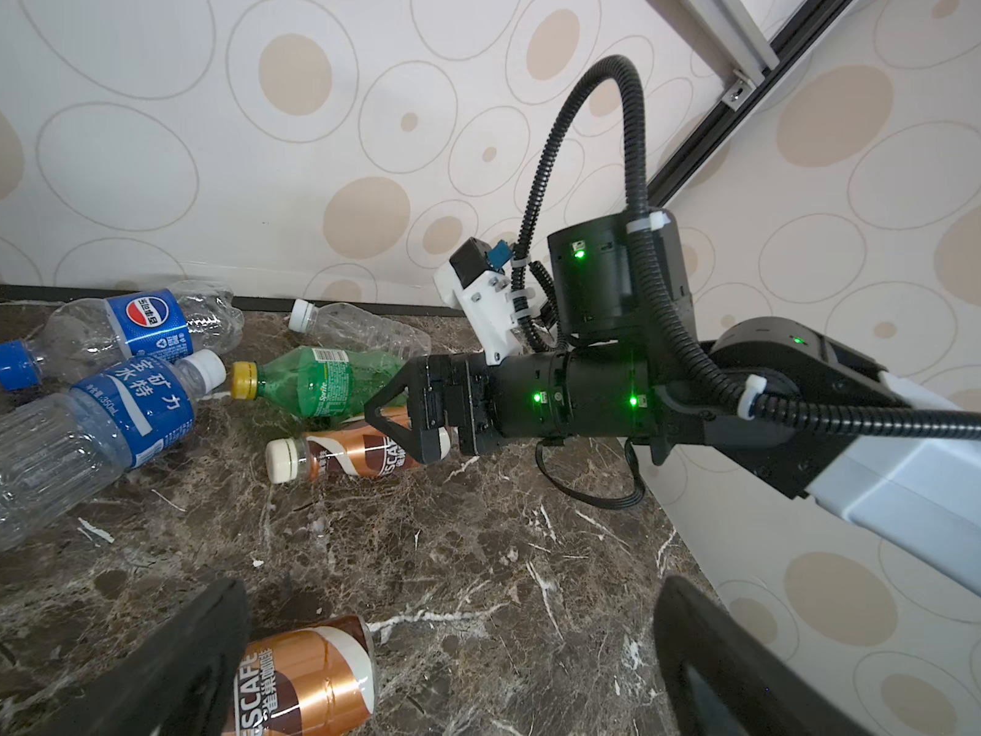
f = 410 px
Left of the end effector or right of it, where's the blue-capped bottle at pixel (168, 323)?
left
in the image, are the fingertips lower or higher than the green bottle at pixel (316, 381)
lower
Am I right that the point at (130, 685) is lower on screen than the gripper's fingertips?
yes
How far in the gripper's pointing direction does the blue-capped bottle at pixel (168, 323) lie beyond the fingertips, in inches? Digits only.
9.7
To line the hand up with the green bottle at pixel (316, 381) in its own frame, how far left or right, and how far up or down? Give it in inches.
left: 4.4 and down: 3.3
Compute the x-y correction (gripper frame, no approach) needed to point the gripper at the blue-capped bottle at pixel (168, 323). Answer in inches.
left: 8.5 and down: 1.1
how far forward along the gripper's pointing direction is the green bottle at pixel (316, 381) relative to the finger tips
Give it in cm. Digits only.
25.8
